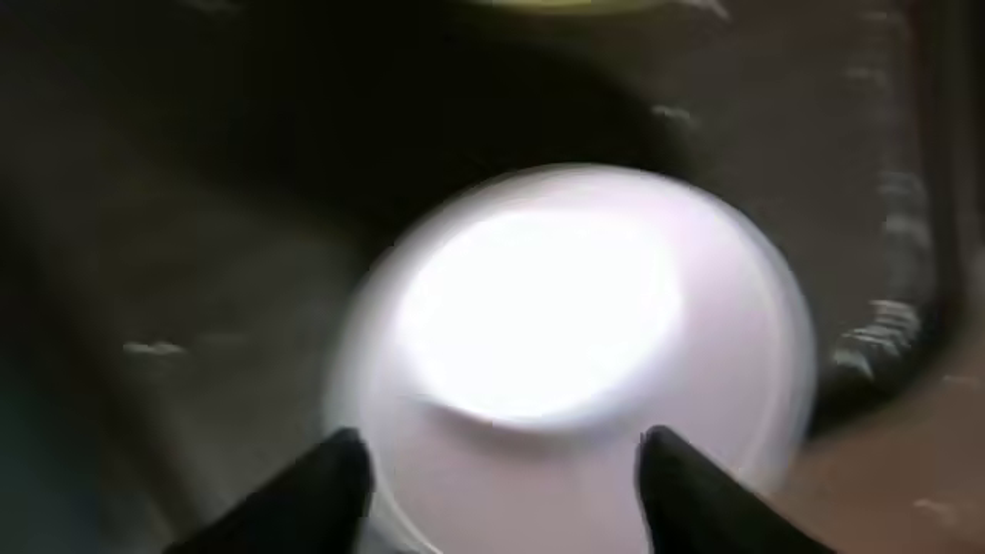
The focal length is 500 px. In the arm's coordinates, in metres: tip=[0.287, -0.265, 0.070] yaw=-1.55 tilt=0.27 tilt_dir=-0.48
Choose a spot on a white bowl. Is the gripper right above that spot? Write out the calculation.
White bowl: pixel (537, 308)
Going straight down, the gripper lands at: (466, 335)
Gap right in the picture ≈ 0.023 m
Gap up in the picture ≈ 0.010 m
Picture right, in the arm's axes = (cos(yaw), sin(yaw)) = (cos(-1.55), sin(-1.55)) = (0.021, -1.000)
Picture up, in the arm's axes = (-sin(yaw), cos(yaw)) = (1.000, 0.021)
Move = gap right × picture right + gap up × picture up = 0.023 × (0.021, -1.000) + 0.010 × (1.000, 0.021) = (0.010, -0.023) m
New position = tip + move = (0.287, -0.265) + (0.010, -0.023) = (0.297, -0.288) m
Distance to move = √(0.010² + (-0.023)²) = 0.025 m
Lined up (within 0.02 m)? 0.025 ≥ 0.02, so no
